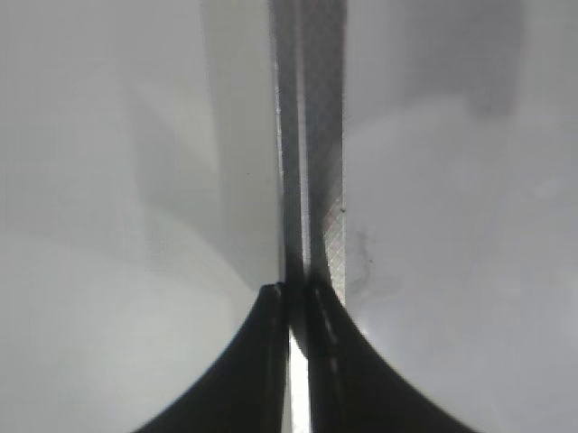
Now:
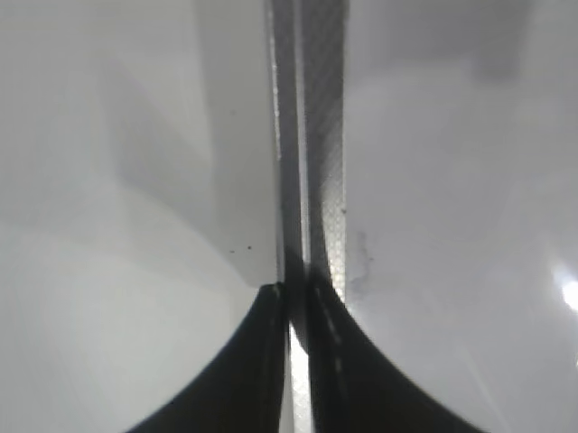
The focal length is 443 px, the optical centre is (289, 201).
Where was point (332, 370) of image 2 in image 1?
on the gripper
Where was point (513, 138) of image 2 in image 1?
[536, 201]
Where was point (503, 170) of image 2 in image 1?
[529, 232]
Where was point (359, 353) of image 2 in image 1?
on the gripper
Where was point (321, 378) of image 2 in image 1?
on the gripper
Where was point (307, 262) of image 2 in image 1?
moved
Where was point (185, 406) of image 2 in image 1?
on the gripper
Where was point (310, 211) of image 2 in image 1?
moved
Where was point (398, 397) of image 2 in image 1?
on the gripper
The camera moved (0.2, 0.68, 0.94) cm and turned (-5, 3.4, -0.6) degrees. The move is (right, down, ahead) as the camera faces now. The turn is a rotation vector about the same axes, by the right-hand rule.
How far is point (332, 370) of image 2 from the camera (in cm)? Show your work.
Match in image 1: it moves with the camera, so can't triangulate
Depth ≈ 7.8 cm
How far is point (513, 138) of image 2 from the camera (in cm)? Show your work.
Match in image 1: (536, 201)
Lens distortion: small
Without the rotation = (536, 201) rotated by (5, -3.4, 0.6) degrees = (504, 165)
Parallax in y = 165 - 138 = 27 px
Pixels from centre = 165 - 201 = -36 px
Depth = (focal length · move down - pixels from centre · move ahead) / parallax = (443 · 0.68 - (-36) · 0.94) / 27 = (301.24 - (-33.84)) / 27 = 335.08 / 27 = 12.4 cm
